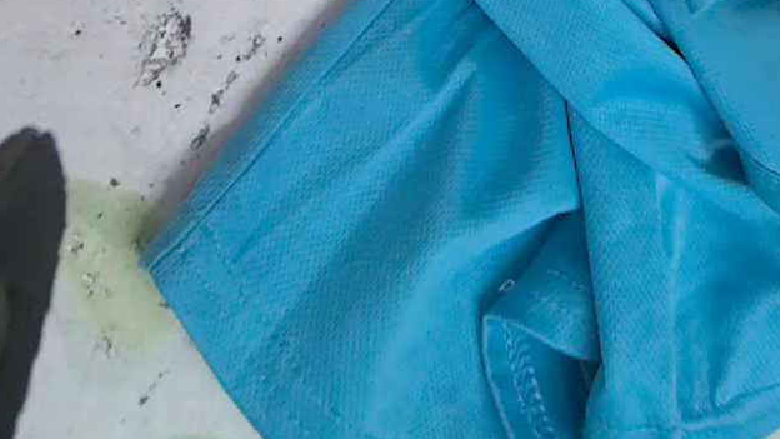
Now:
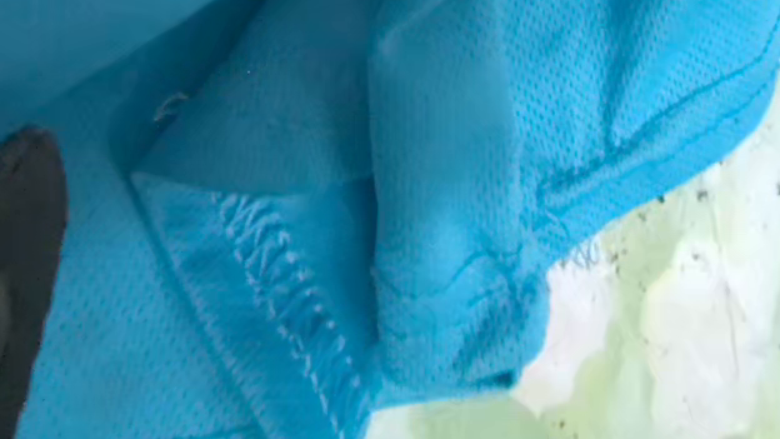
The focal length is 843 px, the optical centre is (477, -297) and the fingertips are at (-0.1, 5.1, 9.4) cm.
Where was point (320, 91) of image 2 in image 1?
[580, 297]
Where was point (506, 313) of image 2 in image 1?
out of view
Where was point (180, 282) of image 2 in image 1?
[490, 385]
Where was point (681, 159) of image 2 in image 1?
[748, 430]
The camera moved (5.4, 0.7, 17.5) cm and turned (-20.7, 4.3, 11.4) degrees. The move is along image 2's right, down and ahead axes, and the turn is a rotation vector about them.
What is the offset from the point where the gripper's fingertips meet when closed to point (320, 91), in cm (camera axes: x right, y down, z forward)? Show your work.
In image 1: (580, 297)
Lens distortion: small
With the camera's turn undone = (580, 297) rotated by (20.7, -4.3, -11.4) degrees = (575, -101)
Shift in x = 575 - 320 = 255 px
Pixels from centre = 575 - 477 = 98 px
Depth = (focal length * move right - pixels from centre * move ahead) / shift = (843 * 5.4 - 98 * 17.5) / 255 = (4552.2 - 1715) / 255 = 2837.2 / 255 = 11.1 cm
Right of the camera ≈ -2.1 cm
Down from the camera ≈ 4.8 cm
Offset = (right, down, depth) - fingertips = (-2.1, 4.8, 11.1) - (-0.1, 5.1, 9.4) = (-2.0, -0.3, 1.7) cm
Between the fingers? no
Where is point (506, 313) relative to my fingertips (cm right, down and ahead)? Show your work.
In image 1: out of view, so can't triangulate
Depth ≈ 12.9 cm
Right of the camera ≈ 0.5 cm
Down from the camera ≈ 8.7 cm
Offset = (right, down, depth) - fingertips = (0.5, 8.7, 12.9) - (-0.1, 5.1, 9.4) = (0.6, 3.6, 3.5) cm
Between the fingers? no
